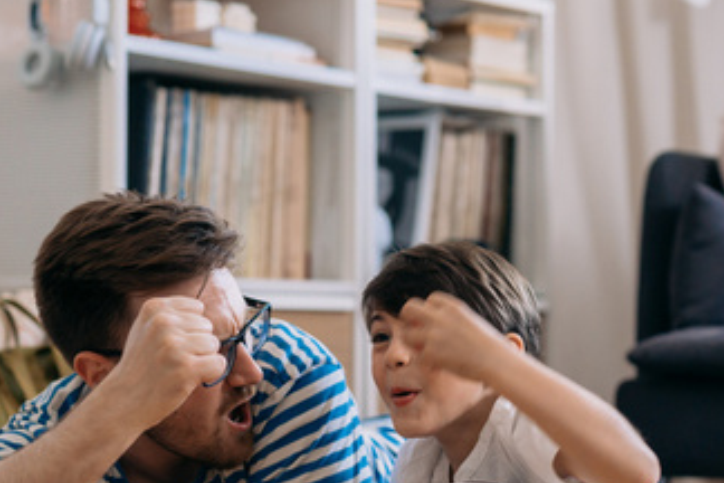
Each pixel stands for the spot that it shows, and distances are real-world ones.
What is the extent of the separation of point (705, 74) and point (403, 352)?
8.53 feet

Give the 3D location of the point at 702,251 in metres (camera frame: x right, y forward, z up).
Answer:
(0.69, 3.03, -0.02)

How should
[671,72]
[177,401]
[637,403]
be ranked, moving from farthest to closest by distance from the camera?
[671,72] > [637,403] > [177,401]

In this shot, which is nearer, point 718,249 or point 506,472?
point 506,472

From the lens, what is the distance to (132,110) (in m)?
2.90

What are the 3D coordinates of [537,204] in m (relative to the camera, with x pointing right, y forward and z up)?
(0.42, 3.60, 0.09)

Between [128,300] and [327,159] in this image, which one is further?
[327,159]

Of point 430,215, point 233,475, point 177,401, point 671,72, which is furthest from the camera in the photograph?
point 671,72

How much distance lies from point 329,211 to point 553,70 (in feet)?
3.15

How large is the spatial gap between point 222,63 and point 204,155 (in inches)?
7.2

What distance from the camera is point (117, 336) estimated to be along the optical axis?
1.58 meters

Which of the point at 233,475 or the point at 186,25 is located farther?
the point at 186,25

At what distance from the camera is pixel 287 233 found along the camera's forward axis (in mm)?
3062

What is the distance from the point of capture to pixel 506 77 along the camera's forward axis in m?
3.52

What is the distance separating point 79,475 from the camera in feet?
4.76

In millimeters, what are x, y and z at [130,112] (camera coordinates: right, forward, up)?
(-438, 2897, 242)

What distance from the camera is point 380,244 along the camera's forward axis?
10.7 ft

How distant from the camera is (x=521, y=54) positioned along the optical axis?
3588 mm

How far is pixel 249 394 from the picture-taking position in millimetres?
1614

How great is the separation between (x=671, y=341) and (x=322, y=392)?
4.35ft

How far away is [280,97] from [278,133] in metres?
0.14

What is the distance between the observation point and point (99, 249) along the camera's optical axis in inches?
62.0

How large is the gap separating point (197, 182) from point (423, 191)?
65cm
